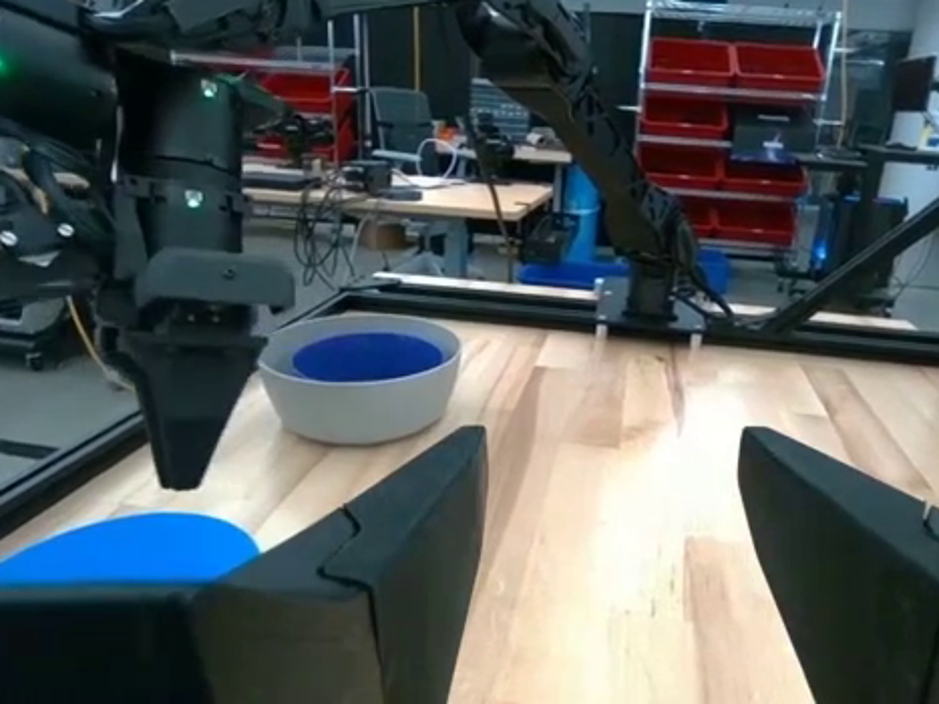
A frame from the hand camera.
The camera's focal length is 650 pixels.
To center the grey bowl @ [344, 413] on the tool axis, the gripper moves 16 centimeters left and 15 centimeters down.
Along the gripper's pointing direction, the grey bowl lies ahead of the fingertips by 33 centimeters.
